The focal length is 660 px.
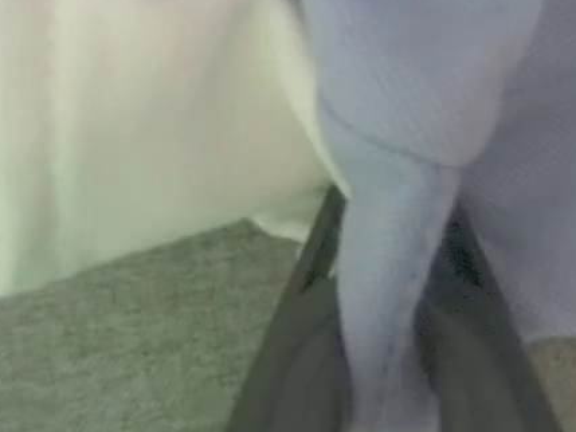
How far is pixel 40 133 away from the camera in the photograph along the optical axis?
8.2 centimetres

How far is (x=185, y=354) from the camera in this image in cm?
10.5

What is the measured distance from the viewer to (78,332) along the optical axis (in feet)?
0.34

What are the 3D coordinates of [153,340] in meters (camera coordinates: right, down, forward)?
(-0.019, 0.017, 0.105)

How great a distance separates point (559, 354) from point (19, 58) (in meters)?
0.09

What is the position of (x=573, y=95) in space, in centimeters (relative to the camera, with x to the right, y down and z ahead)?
(4.2, -1.7, 9.2)

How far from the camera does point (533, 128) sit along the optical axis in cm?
9.3

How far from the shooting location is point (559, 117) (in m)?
0.09

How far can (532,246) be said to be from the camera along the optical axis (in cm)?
9.5

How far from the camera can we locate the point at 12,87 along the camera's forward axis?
0.08m

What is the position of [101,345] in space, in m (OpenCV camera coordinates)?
(-0.026, 0.018, 0.105)

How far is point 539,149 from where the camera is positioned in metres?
0.09

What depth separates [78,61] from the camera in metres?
0.08
